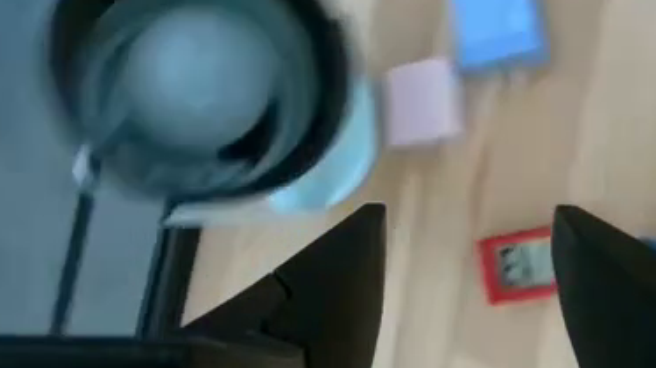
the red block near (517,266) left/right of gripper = right
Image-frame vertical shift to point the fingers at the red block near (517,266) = down
